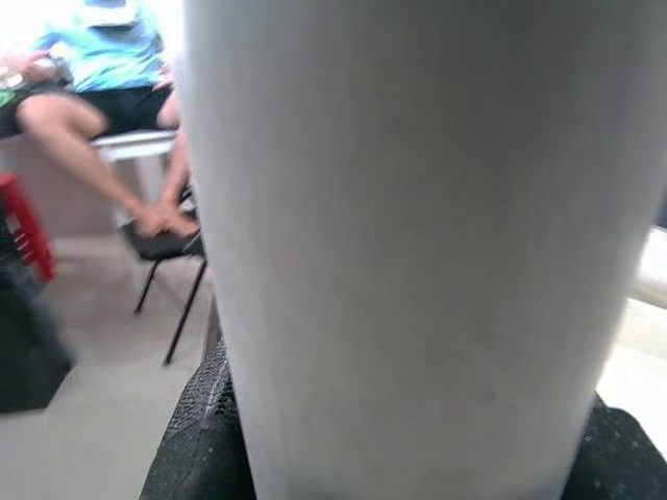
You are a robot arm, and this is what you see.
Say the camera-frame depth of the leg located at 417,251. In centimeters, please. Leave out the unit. 4.7
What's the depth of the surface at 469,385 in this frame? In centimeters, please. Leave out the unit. 5.4
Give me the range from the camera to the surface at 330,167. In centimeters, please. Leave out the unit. 4.5
